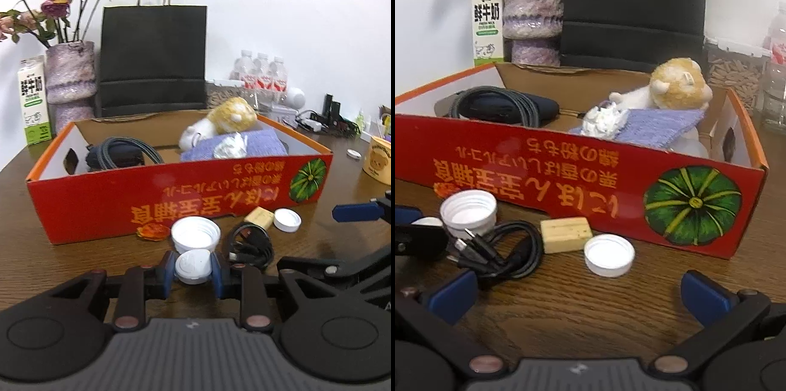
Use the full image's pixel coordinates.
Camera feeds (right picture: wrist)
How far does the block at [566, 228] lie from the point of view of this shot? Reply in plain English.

Looking through the camera, the block at [566, 228] is about 20.4 cm away.

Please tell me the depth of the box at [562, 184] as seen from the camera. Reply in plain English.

Relative to the camera, the box at [562, 184] sits at a depth of 20.8 cm.

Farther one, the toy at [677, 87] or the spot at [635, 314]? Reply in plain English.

Out of the toy at [677, 87] and the spot at [635, 314], the one further from the camera is the toy at [677, 87].

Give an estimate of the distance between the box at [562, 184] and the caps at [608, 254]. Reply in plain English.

The direct distance between the box at [562, 184] and the caps at [608, 254] works out to 5.5 cm.

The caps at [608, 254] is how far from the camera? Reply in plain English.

The range from the camera to the caps at [608, 254] is 18.9 cm.

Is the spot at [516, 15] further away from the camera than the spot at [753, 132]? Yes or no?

Yes

